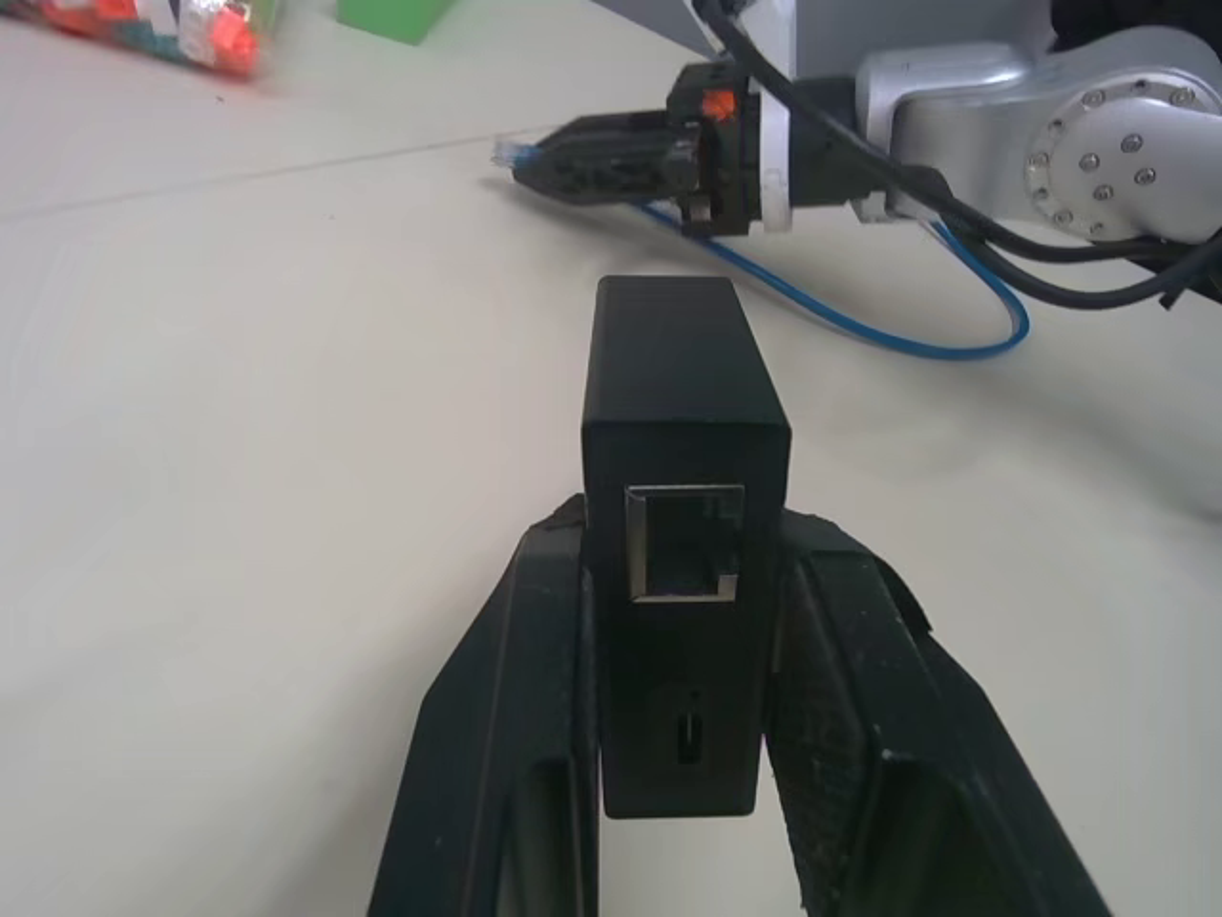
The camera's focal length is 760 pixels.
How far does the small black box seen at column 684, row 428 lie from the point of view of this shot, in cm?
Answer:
7.3
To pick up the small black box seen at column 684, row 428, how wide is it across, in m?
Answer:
0.019
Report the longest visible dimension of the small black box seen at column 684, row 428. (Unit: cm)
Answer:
7.2
